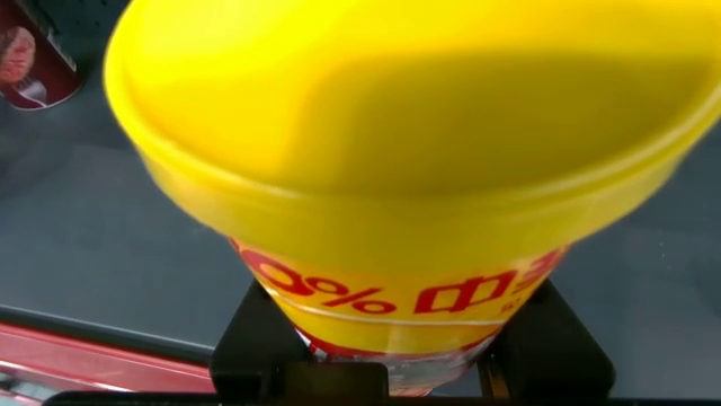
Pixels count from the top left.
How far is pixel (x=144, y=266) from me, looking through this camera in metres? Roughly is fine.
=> 0.23 metres.
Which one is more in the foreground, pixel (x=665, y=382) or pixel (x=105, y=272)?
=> Pixel (x=665, y=382).
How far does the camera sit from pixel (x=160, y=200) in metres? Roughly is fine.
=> 0.26 metres.
